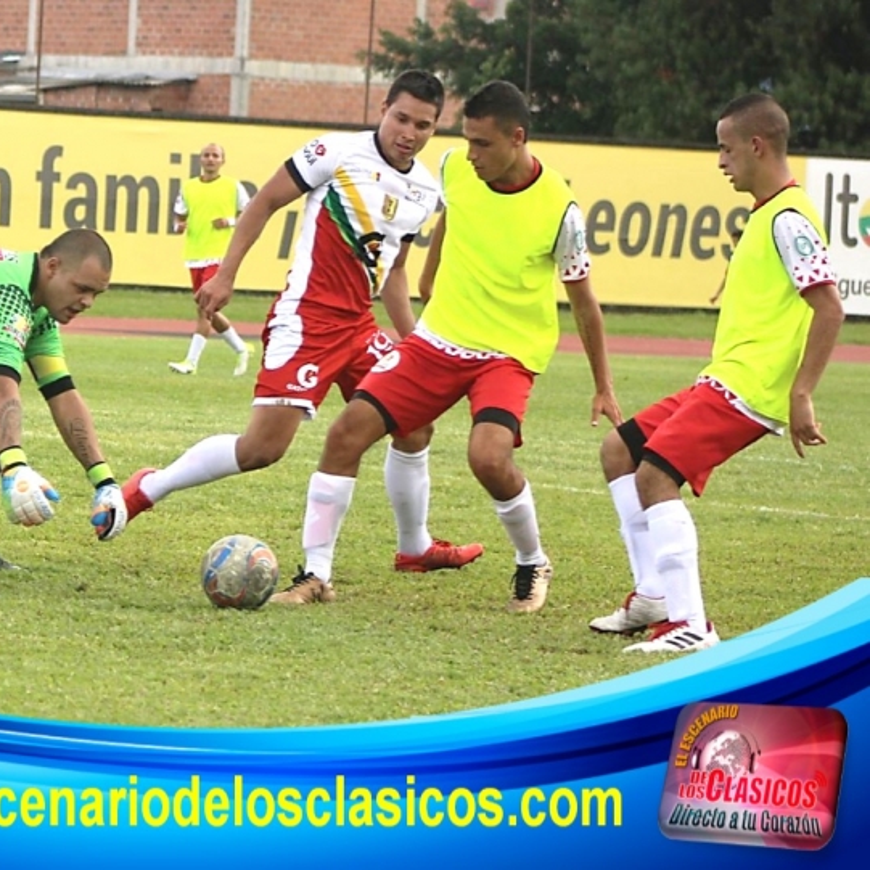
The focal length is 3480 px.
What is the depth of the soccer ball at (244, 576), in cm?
1302.6
